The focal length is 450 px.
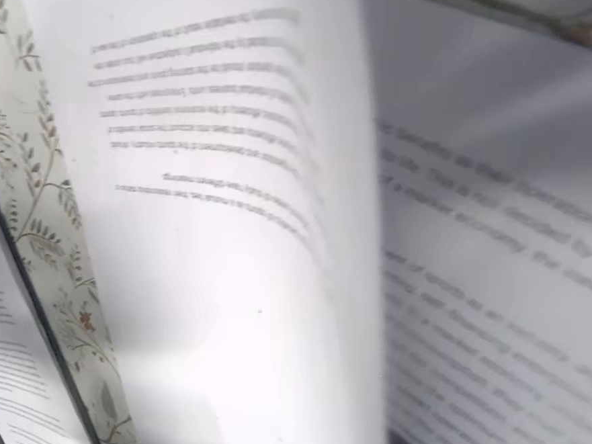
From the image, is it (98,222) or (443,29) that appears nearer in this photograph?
(443,29)

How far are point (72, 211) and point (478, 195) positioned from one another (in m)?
0.18

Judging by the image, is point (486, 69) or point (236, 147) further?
point (236, 147)

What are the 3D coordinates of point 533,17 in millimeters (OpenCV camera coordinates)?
(46, -40, 113)

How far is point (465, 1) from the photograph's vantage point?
0.12 metres

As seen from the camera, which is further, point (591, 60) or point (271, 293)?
point (271, 293)

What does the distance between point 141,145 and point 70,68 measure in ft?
0.16

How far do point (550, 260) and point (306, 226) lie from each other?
0.195ft

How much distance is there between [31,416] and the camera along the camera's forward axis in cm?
35.9

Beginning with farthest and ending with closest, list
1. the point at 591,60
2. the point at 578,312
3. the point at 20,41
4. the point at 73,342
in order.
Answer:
the point at 73,342 > the point at 20,41 > the point at 578,312 > the point at 591,60

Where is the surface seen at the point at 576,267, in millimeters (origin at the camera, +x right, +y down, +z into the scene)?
(59, 9, 131)

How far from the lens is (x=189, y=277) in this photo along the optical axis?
0.636ft

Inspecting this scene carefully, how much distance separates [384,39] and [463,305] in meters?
0.07

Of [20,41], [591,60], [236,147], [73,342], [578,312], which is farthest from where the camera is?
[73,342]

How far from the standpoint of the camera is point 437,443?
16.9 centimetres

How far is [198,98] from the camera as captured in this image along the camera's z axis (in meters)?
0.15

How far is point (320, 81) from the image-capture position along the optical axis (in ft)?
0.45

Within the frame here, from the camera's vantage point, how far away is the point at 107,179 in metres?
0.19

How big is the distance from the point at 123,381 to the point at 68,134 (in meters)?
0.14

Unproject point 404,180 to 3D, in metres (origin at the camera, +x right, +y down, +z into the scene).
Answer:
(0.026, -0.011, 0.138)

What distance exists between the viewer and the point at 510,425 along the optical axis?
155 mm

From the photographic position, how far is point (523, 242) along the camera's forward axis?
13.3 centimetres
